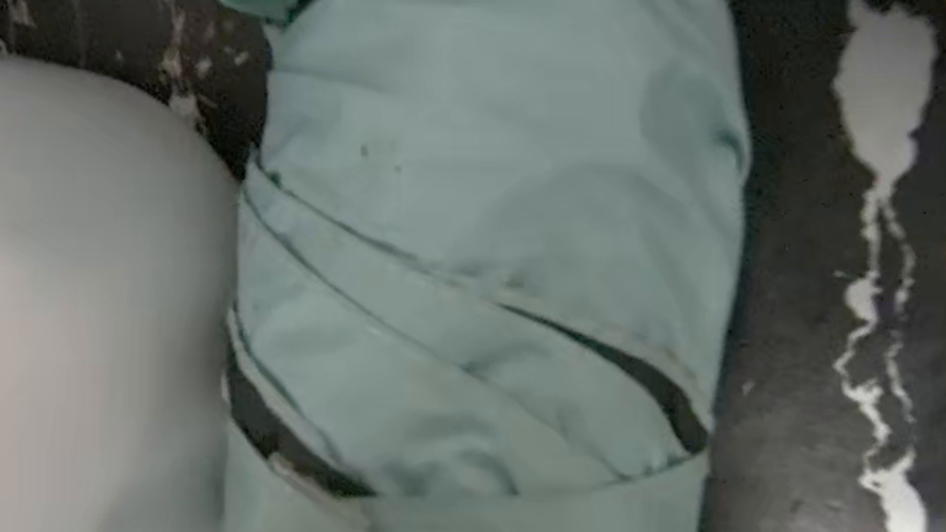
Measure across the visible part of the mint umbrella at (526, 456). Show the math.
Actual span: about 5.5 cm
Endpoints: (225, 446), (708, 463)
Span in pixels = sqrt((708 - 225)^2 + (463 - 446)^2) = 483 px
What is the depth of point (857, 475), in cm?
13.1
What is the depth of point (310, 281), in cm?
10.6
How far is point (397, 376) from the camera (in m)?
0.102
